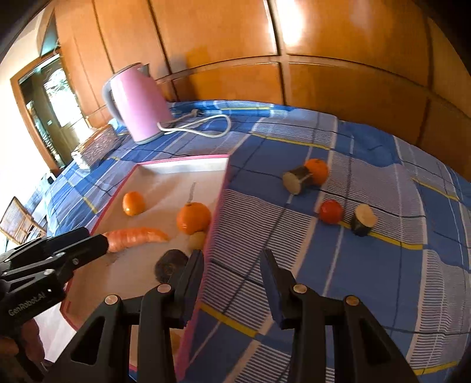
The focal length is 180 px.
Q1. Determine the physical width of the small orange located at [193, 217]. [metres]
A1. about 0.041 metres

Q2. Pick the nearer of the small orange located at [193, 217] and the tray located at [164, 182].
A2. the small orange

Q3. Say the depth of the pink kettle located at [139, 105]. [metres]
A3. about 0.396 metres

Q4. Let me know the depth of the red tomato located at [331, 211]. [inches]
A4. about 7.4 inches

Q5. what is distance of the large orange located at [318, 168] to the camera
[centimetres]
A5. about 22.5 centimetres

